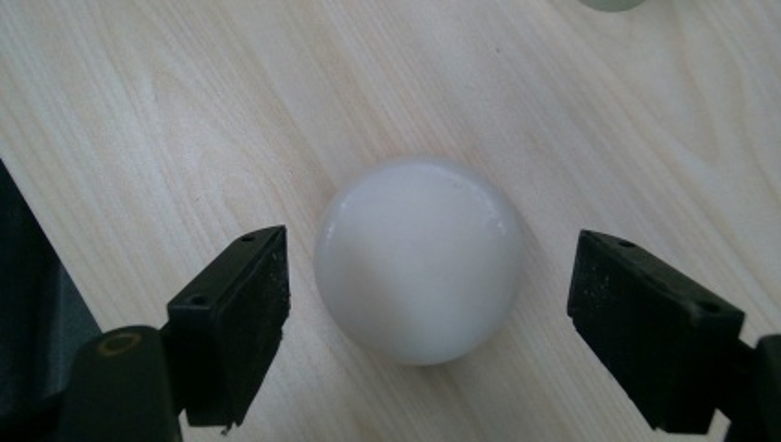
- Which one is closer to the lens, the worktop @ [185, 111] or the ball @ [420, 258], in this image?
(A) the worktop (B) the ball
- (B) the ball
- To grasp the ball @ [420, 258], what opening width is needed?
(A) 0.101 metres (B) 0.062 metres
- (B) 0.062 metres
